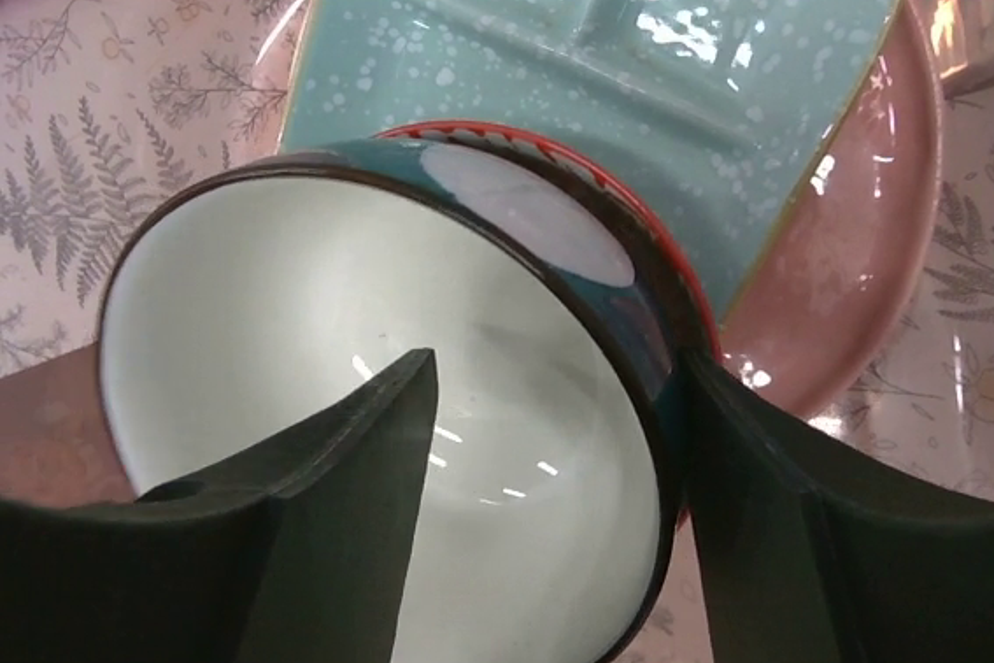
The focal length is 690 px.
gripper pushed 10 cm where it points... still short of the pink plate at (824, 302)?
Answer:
No.
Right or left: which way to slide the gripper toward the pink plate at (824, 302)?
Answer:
Right.
